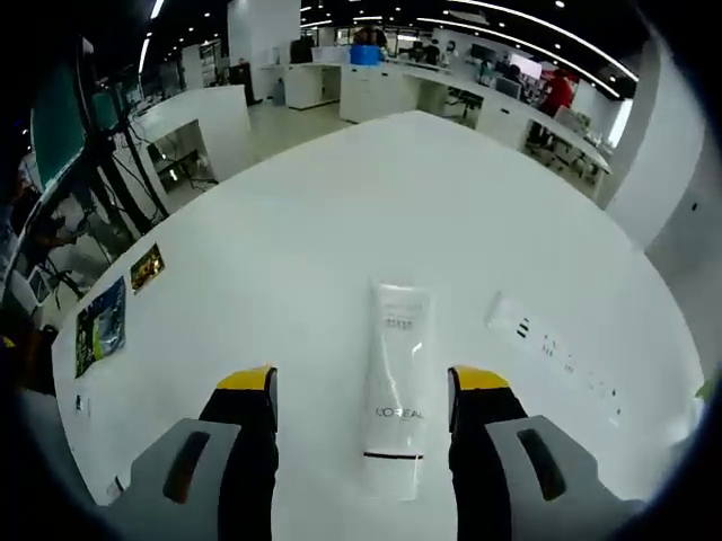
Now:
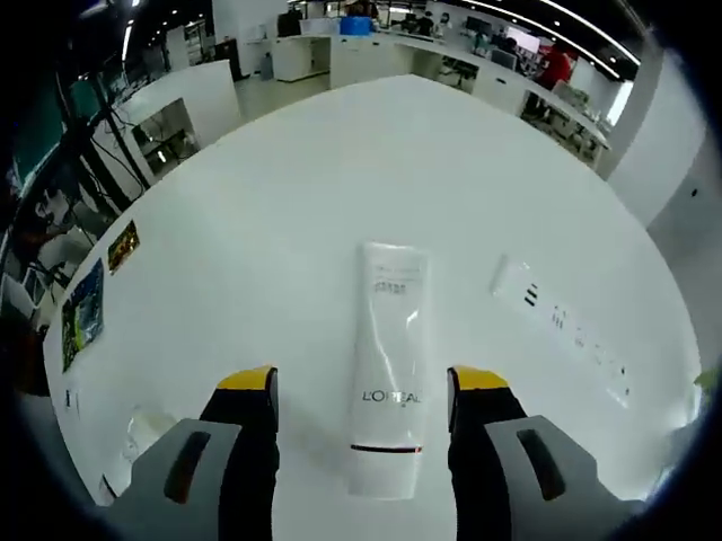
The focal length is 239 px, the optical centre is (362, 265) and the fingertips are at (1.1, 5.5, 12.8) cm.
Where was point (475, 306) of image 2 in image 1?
[471, 337]
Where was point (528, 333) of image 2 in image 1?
[520, 361]
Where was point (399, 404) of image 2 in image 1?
[405, 419]
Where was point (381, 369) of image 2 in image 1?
[390, 390]
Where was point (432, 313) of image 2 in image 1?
[434, 343]
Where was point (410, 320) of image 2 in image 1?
[415, 350]
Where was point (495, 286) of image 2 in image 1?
[490, 318]
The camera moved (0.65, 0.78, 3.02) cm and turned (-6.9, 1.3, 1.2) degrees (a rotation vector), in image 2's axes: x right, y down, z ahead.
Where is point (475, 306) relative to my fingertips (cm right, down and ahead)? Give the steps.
Match in image 1: (471, 337)
Lens distortion: too large to triangulate
Depth: about 17.8 cm
Right of the camera: about 9.2 cm
Down from the camera: about 3.3 cm
Offset = (right, down, depth) - fingertips = (9.2, 3.3, 17.8) - (1.1, 5.5, 12.8) = (8.1, -2.2, 5.0) cm
Between the fingers? no
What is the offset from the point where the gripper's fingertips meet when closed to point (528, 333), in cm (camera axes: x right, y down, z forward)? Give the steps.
Match in image 1: (520, 361)
Lens distortion: too large to triangulate
Depth: about 16.5 cm
Right of the camera: about 14.4 cm
Down from the camera: about 5.9 cm
Offset = (right, down, depth) - fingertips = (14.4, 5.9, 16.5) - (1.1, 5.5, 12.8) = (13.3, 0.4, 3.7) cm
Between the fingers? no
